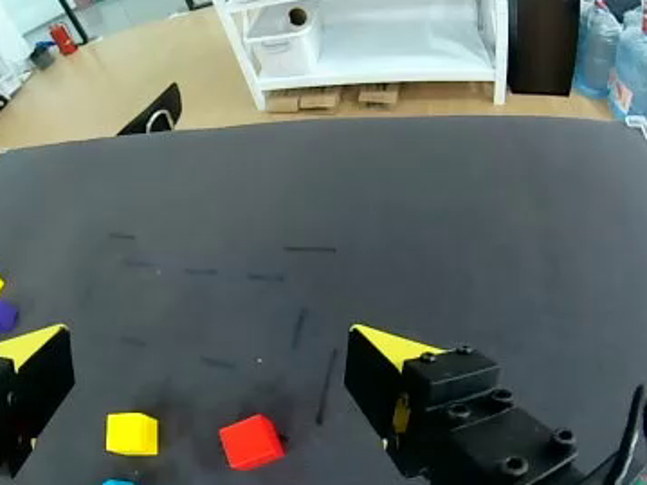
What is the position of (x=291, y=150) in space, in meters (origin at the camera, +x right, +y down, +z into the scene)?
(-0.035, -0.103, 0.418)

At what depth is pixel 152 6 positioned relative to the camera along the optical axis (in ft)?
9.940

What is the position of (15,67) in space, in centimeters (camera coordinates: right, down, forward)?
(-374.9, -217.4, 321.9)

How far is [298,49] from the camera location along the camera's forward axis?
56.84 inches

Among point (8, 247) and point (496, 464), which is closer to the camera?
point (496, 464)

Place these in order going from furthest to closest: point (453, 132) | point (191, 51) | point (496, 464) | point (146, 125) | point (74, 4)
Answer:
point (74, 4) → point (191, 51) → point (146, 125) → point (453, 132) → point (496, 464)

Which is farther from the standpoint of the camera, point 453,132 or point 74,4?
point 74,4

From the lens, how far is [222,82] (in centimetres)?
205.5

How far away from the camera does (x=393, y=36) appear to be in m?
1.631

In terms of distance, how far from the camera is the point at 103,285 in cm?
34.9

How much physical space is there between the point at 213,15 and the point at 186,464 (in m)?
3.490

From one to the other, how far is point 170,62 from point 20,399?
9.519 ft

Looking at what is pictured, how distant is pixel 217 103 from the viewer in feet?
6.321

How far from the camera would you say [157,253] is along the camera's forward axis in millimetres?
365

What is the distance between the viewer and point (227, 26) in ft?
4.529

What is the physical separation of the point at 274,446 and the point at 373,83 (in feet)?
5.631

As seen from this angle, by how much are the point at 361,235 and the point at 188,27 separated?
128.93 inches

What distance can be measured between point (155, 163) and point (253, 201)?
0.172 meters

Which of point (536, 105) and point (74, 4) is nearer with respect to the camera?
point (536, 105)

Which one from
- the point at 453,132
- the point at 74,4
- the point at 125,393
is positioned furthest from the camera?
the point at 74,4

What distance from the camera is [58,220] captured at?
1.391 feet

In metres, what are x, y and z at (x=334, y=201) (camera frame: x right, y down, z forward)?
(0.011, -0.039, 0.365)

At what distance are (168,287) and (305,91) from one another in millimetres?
1572
